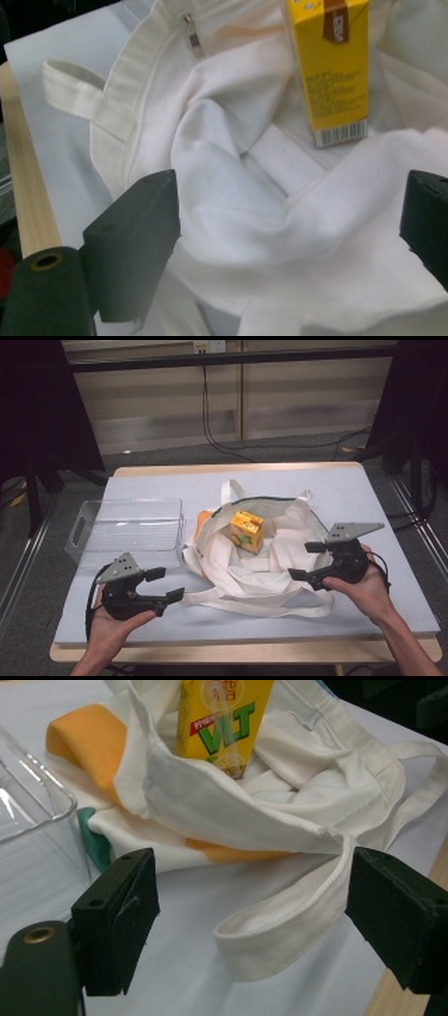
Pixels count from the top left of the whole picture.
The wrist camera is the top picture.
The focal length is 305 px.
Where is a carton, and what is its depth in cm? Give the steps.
Pixel: (333, 68)
Edge pixels: (298, 73), (367, 73)
Apparent size = 367 - 298 = 69 px
True size ~ 4.3 cm
Distance = focal length * true size / apparent size = 305 * 4.3 / 69 = 19.0 cm
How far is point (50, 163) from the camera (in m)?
0.27
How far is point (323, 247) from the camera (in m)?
0.15
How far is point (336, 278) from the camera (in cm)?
15.6
